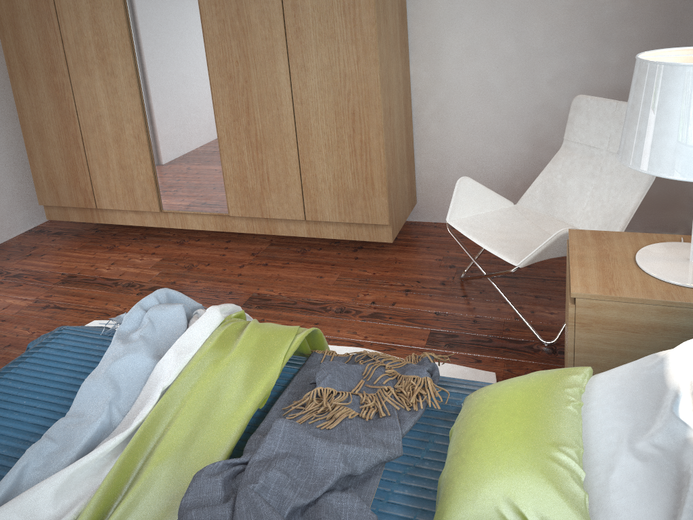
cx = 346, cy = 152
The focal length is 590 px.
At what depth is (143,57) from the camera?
305cm

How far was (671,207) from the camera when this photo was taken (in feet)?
9.74

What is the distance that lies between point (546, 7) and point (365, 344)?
182 centimetres

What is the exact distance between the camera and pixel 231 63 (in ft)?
9.45

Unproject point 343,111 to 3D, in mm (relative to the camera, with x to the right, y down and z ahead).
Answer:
(-14, -193, 2757)

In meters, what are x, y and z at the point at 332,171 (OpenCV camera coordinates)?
(-0.07, 0.09, 2.86)

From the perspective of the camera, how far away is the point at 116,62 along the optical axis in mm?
3099

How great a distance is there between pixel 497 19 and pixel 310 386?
6.94ft

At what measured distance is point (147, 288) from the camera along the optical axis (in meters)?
2.90

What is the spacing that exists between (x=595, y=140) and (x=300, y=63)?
1.35 metres

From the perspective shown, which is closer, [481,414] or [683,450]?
[683,450]

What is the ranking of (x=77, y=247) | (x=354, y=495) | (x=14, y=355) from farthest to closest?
(x=77, y=247) > (x=14, y=355) > (x=354, y=495)

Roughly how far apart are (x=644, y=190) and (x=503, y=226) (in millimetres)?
575

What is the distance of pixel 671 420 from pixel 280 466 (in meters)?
0.74

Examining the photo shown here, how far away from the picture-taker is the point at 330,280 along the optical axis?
2829mm

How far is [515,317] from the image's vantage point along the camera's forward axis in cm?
240

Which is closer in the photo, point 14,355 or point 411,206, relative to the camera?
point 14,355

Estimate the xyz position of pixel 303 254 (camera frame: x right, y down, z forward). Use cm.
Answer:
(-23, 54, 313)

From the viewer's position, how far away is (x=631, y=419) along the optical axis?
1.10 m

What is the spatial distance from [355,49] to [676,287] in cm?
160

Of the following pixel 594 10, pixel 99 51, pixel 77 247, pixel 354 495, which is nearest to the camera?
pixel 354 495

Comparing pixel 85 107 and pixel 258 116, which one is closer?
pixel 258 116

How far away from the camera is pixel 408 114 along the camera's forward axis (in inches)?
125
